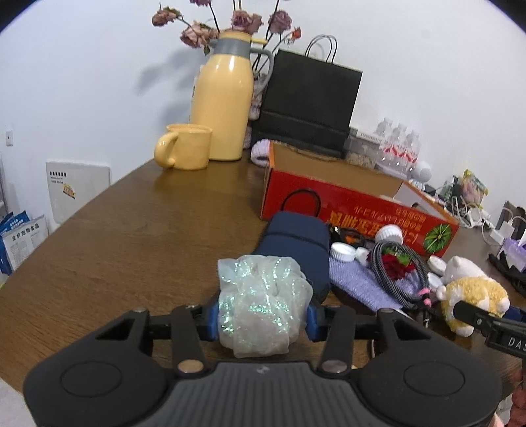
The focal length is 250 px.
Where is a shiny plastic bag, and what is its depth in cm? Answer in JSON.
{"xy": [265, 295], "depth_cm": 12.4}
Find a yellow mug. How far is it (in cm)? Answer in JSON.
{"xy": [185, 147], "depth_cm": 41.4}
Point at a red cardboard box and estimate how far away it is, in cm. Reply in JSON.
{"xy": [351, 196], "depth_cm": 29.4}
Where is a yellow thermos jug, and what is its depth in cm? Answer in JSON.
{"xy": [222, 101], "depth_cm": 45.8}
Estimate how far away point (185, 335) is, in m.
0.08
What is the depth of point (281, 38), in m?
0.58
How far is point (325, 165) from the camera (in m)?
0.49
